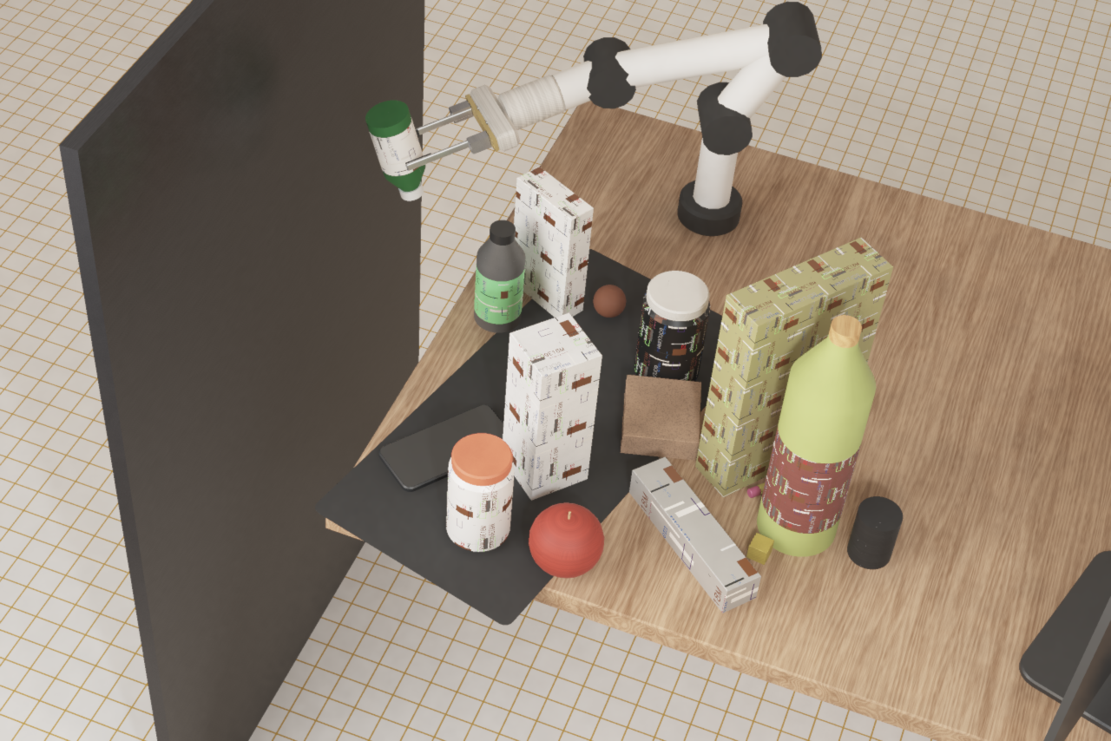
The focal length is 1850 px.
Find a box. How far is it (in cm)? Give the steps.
Position in the image: (550, 404)
Endpoints: (505, 403), (595, 409)
Apparent span = √((595 − 505)² + (409 − 403)²) = 90 px
Physical span ≈ 9.9 cm
Distance = focal length × physical span / apparent span = 1850 × 9.9 / 90 = 203.5 cm
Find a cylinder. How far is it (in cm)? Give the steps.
Position in the image: (874, 533)
Endpoints: (864, 568), (885, 498)
Apparent span = √((885 − 864)² + (568 − 498)²) = 73 px
Physical span ≈ 8.0 cm
Distance = focal length × physical span / apparent span = 1850 × 8.0 / 73 = 202.7 cm
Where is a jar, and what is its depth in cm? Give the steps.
Position in the image: (480, 492)
Endpoints: (447, 490), (512, 494)
Apparent span = √((512 − 447)² + (494 − 490)²) = 65 px
Physical span ≈ 6.7 cm
Distance = focal length × physical span / apparent span = 1850 × 6.7 / 65 = 190.7 cm
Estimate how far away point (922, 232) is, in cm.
239.9
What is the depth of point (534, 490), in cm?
203.3
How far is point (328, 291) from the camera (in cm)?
253.8
